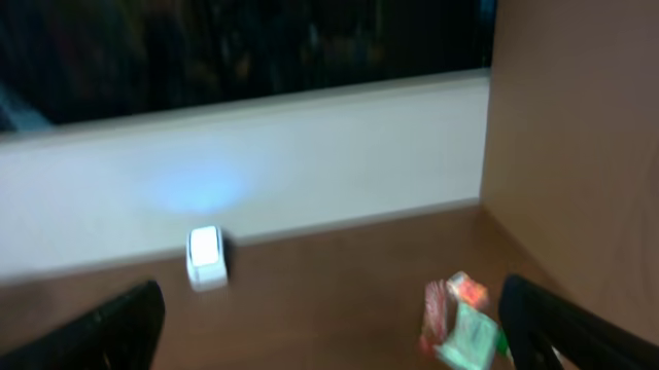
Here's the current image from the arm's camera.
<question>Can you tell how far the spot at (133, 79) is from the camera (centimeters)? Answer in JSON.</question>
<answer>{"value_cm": 73.6}</answer>
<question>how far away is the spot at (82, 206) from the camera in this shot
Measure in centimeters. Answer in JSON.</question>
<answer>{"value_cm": 82.9}</answer>
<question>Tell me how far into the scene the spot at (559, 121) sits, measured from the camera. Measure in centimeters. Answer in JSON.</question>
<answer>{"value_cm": 65.2}</answer>
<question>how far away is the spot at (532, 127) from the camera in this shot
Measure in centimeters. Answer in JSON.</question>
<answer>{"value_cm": 73.0}</answer>
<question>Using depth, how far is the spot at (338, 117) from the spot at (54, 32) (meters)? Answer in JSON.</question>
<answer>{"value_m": 0.617}</answer>
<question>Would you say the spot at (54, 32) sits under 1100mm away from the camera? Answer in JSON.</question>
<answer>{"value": true}</answer>
